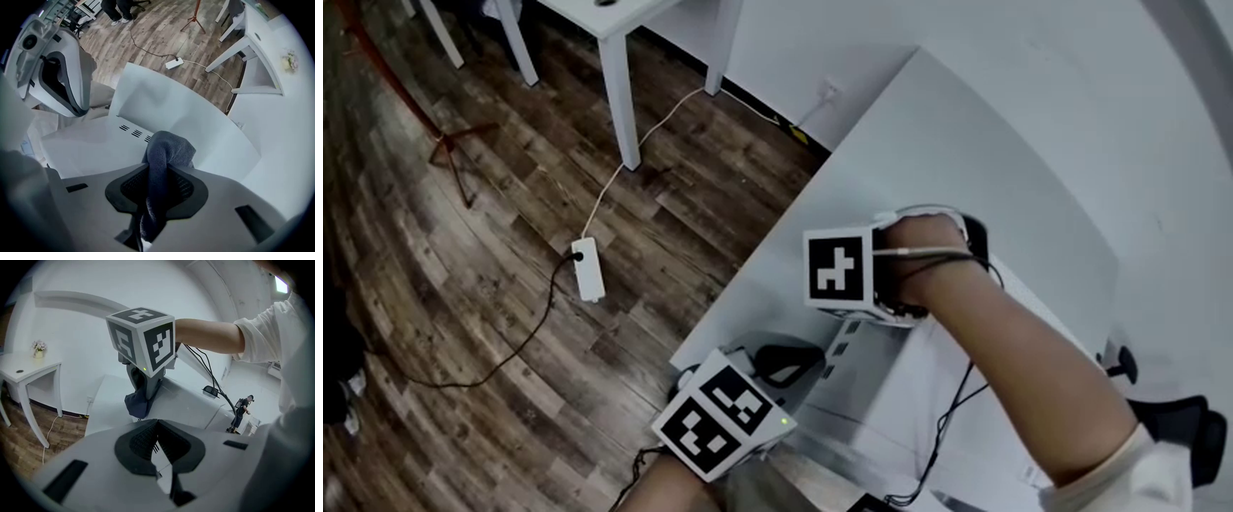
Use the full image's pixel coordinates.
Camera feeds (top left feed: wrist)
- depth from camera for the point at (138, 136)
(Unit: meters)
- 0.205 m.
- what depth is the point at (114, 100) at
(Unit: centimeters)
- 25.4 cm.
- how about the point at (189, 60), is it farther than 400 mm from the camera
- Yes.
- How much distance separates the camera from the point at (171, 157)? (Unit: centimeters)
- 10.2 cm.
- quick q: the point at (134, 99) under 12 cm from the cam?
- No.
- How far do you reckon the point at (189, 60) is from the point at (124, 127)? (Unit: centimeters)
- 113.9 cm.
